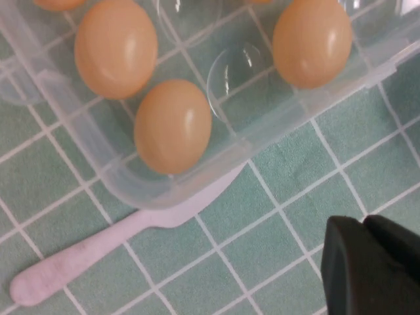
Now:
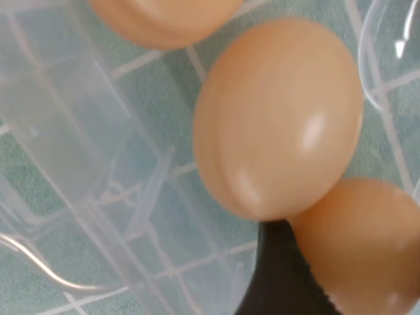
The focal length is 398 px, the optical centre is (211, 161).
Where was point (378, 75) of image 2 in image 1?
[180, 41]
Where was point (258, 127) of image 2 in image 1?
[109, 43]
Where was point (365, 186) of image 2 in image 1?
[177, 85]
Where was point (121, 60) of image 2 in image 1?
[44, 45]
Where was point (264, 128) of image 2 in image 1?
[112, 43]
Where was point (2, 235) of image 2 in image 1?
out of view
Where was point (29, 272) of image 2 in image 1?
out of view
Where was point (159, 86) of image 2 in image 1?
[66, 57]
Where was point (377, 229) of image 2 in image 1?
[181, 96]
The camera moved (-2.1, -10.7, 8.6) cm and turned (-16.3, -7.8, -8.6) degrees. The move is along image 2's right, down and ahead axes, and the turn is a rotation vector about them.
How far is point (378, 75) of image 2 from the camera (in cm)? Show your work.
Match in image 1: (180, 41)
Lens distortion: small
With the camera's turn undone = (180, 41) rotated by (16.3, 7.8, 8.6) degrees = (264, -98)
Shift in y = -98 - 75 = -173 px
Pixels from centre = -98 - 161 = -259 px
Depth = (focal length × move down - pixels from centre × move ahead) / shift = (398 × (-10.7) - (-259) × 8.6) / (-173) = (-4258.6 - (-2227.4)) / (-173) = -2031.2 / (-173) = 11.7 cm
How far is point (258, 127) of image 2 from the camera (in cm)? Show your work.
Match in image 1: (109, 43)
Lens distortion: small
With the camera's turn undone = (109, 43) rotated by (16.3, 7.8, 8.6) degrees = (185, -103)
Shift in y = -103 - 127 = -230 px
Pixels from centre = -103 - 161 = -264 px
Depth = (focal length × move down - pixels from centre × move ahead) / shift = (398 × (-10.7) - (-264) × 8.6) / (-230) = (-4258.6 - (-2270.4)) / (-230) = -1988.2 / (-230) = 8.6 cm
